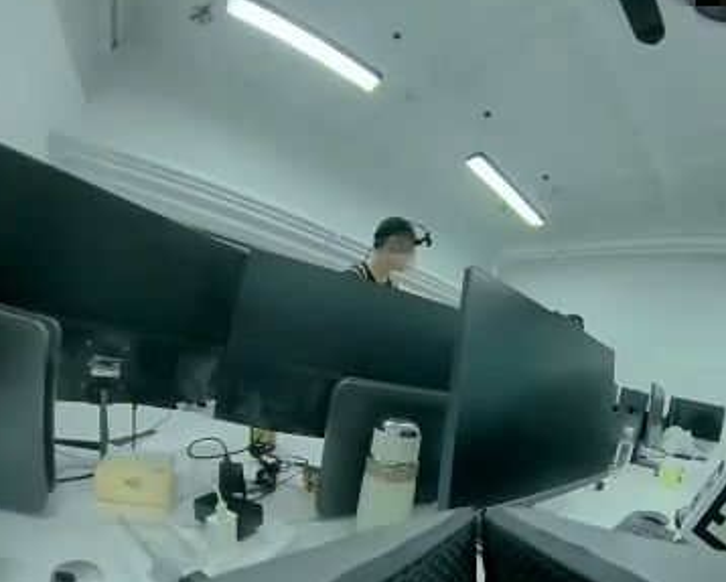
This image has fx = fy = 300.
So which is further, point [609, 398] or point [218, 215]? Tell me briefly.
For point [609, 398] versus point [218, 215], the deeper object is point [218, 215].
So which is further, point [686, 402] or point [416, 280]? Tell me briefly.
For point [686, 402] versus point [416, 280], the deeper object is point [416, 280].
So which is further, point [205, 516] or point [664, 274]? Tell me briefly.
For point [205, 516] versus point [664, 274], the deeper object is point [664, 274].
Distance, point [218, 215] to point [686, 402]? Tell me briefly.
The distance of point [218, 215] from point [686, 402] is about 468 cm.
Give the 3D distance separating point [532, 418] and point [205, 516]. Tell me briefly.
The estimated distance from point [205, 516] to point [532, 418] is 47 cm.
